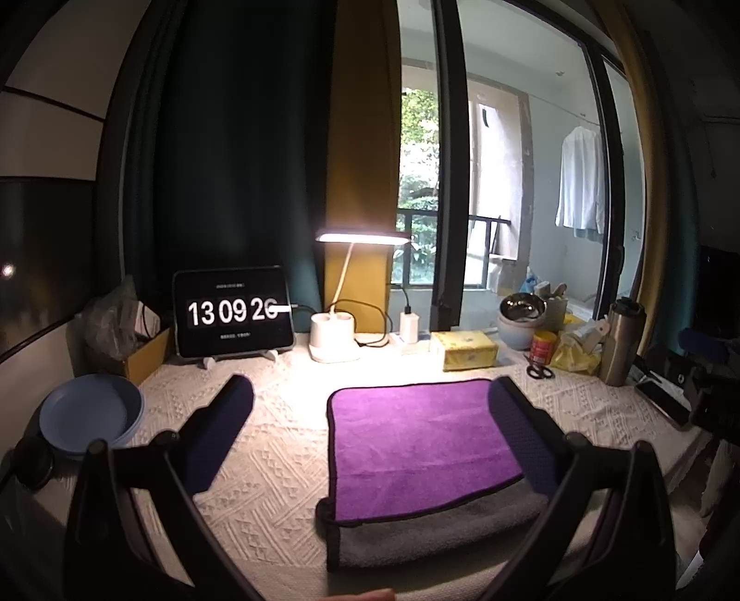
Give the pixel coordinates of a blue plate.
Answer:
[90, 413]

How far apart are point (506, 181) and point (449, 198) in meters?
2.071

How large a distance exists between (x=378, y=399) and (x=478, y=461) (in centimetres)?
18.8

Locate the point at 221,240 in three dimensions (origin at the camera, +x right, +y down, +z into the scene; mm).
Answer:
(-316, -127, 547)

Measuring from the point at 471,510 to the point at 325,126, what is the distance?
652 mm

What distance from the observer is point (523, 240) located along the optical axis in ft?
7.225

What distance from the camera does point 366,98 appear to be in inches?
18.35

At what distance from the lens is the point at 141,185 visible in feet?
1.465

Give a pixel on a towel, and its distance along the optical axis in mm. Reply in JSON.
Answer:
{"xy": [416, 439], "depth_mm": 335}

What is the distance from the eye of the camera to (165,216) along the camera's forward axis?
0.499 m

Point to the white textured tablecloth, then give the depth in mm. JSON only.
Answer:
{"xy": [268, 452], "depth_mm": 297}

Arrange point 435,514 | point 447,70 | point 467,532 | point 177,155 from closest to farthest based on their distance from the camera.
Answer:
point 467,532, point 435,514, point 177,155, point 447,70

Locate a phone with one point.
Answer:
[662, 402]

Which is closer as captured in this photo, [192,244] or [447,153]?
[192,244]

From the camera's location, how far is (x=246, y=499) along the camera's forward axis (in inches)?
8.70

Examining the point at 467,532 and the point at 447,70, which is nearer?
the point at 467,532

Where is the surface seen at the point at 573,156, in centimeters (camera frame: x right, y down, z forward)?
(148.6, -103.3, 144.7)

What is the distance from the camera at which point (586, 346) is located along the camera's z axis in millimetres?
465

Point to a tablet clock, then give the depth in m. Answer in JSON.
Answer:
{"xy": [233, 311], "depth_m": 0.529}

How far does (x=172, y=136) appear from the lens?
0.443 meters

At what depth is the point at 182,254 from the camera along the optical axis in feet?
1.750

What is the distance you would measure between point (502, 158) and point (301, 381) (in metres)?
2.733
